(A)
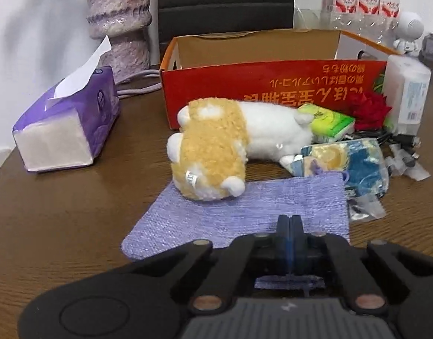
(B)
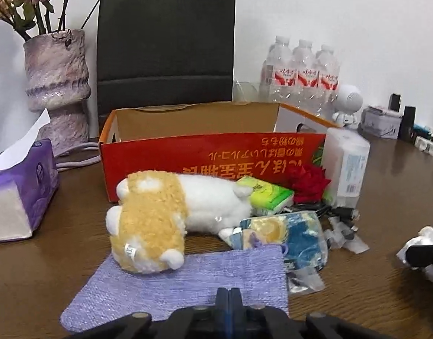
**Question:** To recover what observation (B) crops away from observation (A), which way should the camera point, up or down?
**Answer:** Down

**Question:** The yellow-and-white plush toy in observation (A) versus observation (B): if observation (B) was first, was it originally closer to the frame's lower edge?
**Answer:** Yes

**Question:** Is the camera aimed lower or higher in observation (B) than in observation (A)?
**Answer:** Higher

